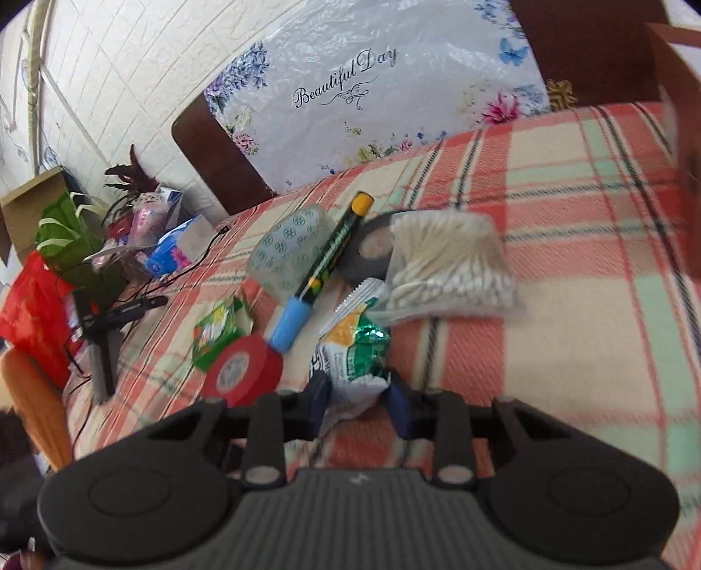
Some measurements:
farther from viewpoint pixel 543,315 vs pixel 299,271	Pixel 299,271
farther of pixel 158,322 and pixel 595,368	Pixel 158,322
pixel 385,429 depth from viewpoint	15.0cm
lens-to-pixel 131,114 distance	51.0cm
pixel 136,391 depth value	33.1cm
